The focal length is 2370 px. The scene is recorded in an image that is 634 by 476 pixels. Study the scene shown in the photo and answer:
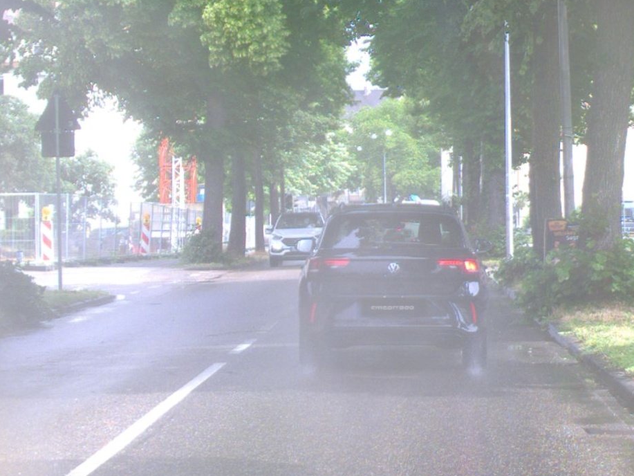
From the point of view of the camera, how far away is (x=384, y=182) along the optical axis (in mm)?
21194

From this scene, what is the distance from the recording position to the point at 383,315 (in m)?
20.9

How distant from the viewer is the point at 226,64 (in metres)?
69.7

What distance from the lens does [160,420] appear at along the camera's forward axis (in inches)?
638

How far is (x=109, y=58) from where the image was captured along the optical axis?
69.5 meters

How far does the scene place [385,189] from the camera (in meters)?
21.2

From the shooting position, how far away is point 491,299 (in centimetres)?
2094

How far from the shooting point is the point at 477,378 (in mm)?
20925
